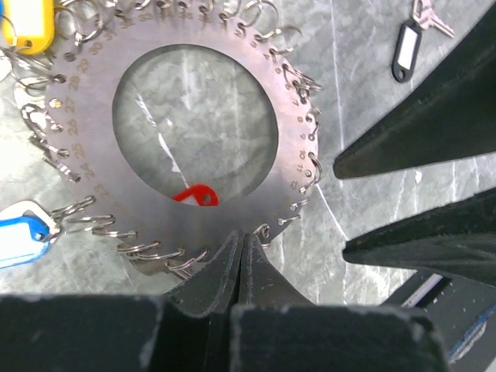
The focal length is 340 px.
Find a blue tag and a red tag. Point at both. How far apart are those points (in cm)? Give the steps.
Blue tag: at (15, 242), depth ~ 15.4 cm
Red tag: at (200, 195), depth ~ 19.0 cm
Difference in the image plane ~ 8.3 cm
Depth difference = 19.0 - 15.4 = 3.6 cm
Straight-line distance = sqrt(difference in the image plane**2 + depth difference**2) = sqrt(8.3**2 + 3.6**2) = 9.0 cm
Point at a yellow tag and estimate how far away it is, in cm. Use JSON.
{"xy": [30, 9], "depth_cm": 14.8}
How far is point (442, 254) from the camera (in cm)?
11.0
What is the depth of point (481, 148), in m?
0.132
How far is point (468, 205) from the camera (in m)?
0.091
